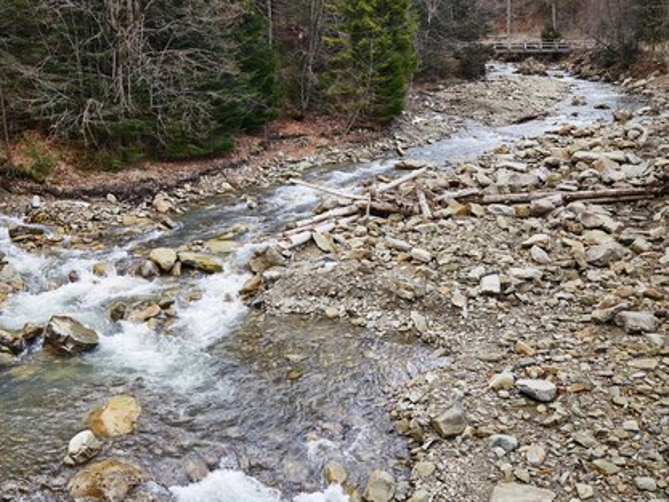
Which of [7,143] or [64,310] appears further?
[7,143]

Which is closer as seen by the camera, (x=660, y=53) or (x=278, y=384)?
(x=278, y=384)

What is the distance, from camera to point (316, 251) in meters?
11.9

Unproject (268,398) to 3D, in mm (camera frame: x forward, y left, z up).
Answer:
(7575, 898, -1996)

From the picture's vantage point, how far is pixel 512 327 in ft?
28.0

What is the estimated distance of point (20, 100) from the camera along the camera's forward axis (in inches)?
616

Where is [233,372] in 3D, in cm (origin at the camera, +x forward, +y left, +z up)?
(819, 149, -179)

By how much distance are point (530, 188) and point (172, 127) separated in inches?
412

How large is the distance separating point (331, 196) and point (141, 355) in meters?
7.77

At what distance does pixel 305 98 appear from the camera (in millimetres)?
23285

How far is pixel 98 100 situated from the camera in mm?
16254

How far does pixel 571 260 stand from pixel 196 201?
10.3 meters

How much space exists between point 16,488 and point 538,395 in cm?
592

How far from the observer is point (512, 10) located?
6021cm

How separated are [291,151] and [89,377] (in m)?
14.1

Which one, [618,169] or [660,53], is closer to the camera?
[618,169]

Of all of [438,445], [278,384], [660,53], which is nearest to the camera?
[438,445]

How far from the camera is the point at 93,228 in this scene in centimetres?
1359

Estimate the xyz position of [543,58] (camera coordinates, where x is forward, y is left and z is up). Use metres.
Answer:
(45.93, -16.78, 15.57)

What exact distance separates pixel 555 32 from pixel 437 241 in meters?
43.2

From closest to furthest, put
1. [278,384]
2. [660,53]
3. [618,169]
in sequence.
1. [278,384]
2. [618,169]
3. [660,53]

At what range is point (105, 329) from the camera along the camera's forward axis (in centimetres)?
929

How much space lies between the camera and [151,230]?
544 inches
